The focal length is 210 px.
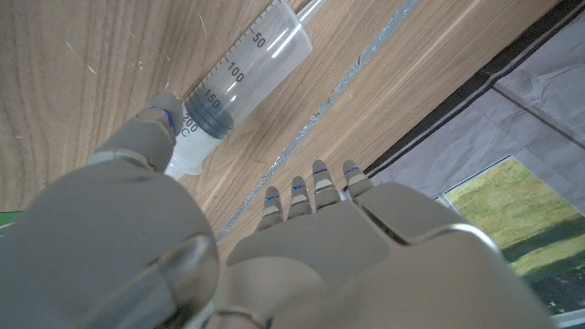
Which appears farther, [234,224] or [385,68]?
[234,224]

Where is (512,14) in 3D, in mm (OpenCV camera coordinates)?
(338, -215, 310)

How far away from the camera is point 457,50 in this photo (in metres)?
0.32

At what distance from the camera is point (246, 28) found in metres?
0.19

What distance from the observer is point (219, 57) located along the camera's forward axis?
0.649ft

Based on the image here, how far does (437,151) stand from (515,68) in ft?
0.54

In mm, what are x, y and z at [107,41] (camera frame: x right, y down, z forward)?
(-140, -91, 159)

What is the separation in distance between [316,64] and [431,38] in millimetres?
178

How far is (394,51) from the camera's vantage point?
27.5 centimetres

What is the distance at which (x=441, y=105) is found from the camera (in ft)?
1.38

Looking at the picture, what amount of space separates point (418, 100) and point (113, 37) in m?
0.44

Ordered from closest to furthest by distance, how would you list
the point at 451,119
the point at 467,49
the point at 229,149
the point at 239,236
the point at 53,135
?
the point at 53,135 < the point at 229,149 < the point at 467,49 < the point at 451,119 < the point at 239,236

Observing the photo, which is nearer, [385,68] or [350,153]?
[385,68]

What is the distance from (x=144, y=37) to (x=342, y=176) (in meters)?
0.42

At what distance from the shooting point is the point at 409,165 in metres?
0.45

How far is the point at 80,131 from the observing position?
0.649 feet

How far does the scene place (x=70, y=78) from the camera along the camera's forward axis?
166mm

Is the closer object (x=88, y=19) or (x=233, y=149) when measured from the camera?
(x=88, y=19)

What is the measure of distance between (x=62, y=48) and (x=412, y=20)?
34.6cm

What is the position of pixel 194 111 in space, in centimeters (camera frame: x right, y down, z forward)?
(-8.4, -4.8, 18.4)

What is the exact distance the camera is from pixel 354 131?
37.3 cm

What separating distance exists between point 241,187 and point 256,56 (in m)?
0.24

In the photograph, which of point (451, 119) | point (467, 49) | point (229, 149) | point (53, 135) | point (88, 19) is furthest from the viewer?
point (451, 119)
